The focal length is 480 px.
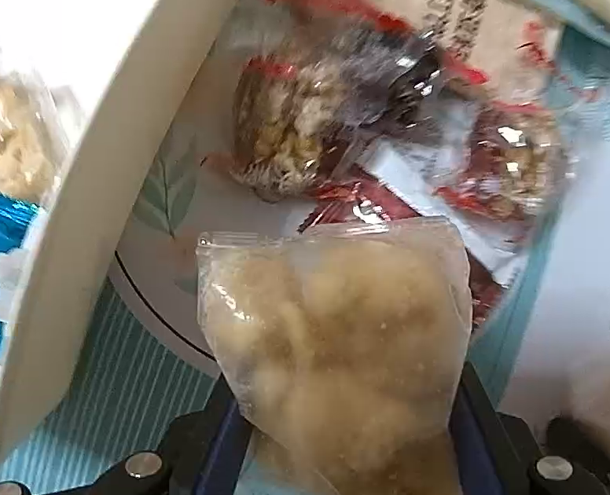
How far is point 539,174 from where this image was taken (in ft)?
0.575

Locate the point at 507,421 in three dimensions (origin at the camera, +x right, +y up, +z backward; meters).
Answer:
(0.041, -0.035, -0.088)

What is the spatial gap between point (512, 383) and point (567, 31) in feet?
0.607

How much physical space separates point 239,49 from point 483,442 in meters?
0.165

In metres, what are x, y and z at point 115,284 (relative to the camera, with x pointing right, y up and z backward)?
(-0.072, -0.014, -0.174)

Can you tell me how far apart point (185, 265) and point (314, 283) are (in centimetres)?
9.7

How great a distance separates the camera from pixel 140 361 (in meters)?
0.175

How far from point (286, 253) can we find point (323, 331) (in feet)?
0.057

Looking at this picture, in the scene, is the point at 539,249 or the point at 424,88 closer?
the point at 424,88

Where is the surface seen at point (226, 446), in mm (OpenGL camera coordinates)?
(-15, -37, -84)

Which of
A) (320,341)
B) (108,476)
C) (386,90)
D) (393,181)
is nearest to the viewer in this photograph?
(108,476)

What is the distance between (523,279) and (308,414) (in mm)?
148

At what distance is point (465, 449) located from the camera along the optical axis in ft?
0.288

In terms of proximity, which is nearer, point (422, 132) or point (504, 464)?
point (504, 464)

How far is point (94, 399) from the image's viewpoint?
0.171 m

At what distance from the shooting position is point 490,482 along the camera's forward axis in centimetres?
7.2

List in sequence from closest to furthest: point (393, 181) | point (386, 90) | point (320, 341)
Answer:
point (320, 341)
point (386, 90)
point (393, 181)

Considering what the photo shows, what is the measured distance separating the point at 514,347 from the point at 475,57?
0.417 ft

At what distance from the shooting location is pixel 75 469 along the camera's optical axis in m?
0.167

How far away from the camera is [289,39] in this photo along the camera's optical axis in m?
0.161

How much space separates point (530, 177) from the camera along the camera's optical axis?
0.571ft

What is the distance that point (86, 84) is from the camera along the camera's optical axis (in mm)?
176
